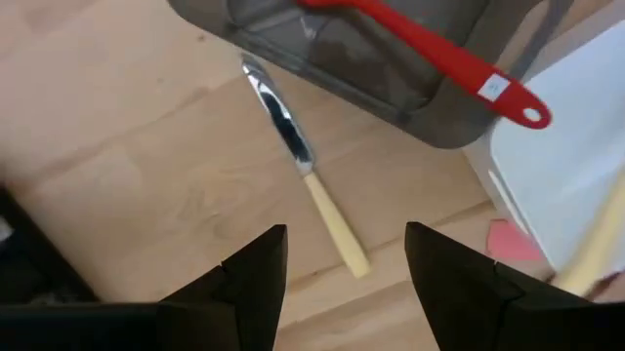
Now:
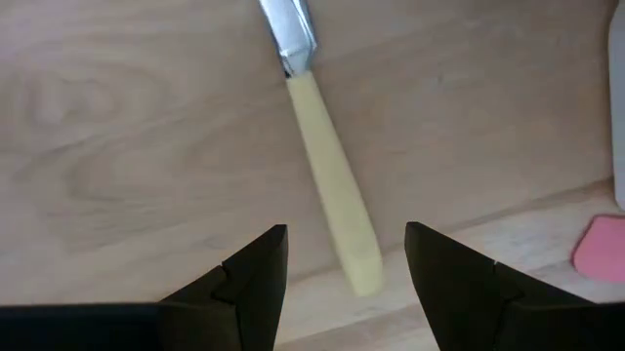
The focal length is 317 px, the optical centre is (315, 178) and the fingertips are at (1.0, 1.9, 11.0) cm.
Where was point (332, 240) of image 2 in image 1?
[336, 248]
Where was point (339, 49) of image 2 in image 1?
[326, 158]
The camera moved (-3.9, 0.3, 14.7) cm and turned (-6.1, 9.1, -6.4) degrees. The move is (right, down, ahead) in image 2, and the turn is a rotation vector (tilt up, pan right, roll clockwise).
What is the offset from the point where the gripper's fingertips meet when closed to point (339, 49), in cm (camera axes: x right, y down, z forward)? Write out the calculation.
Same point in image 1: (326, 158)
Lens distortion: small
With the camera's turn undone = (326, 158) rotated by (6.1, -9.1, 6.4) degrees = (279, 122)
Disparity in y = 122 - 49 = 73 px
Pixels from centre = 122 - 178 = -56 px
Depth = (focal length · move down - pixels from centre · move ahead) / disparity = (317 · 0.3 - (-56) · 14.7) / 73 = (95.1 - (-823.2)) / 73 = 918.3 / 73 = 12.6 cm
Right of the camera = (x - centre x) · depth / focal length = (339 - 315) · 12.6 / 317 = 1.0 cm
Down from the camera = (y - centre y) · depth / focal length = (49 - 178) · 12.6 / 317 = -5.1 cm
Offset = (right, down, depth) - fingertips = (1.0, -5.1, 12.6) - (1.0, 1.9, 11.0) = (0.0, -7.0, 1.6) cm
If I closed now, would that point be between the fingertips? no
